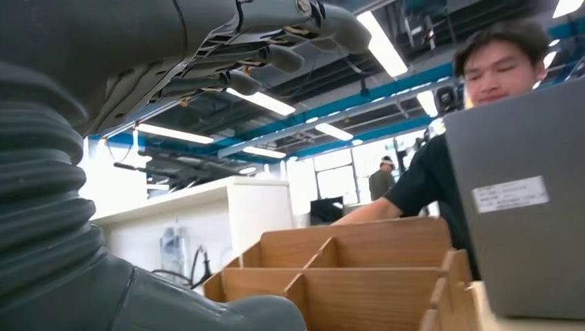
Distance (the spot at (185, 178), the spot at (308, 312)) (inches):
21
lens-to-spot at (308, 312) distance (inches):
9
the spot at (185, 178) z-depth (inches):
27
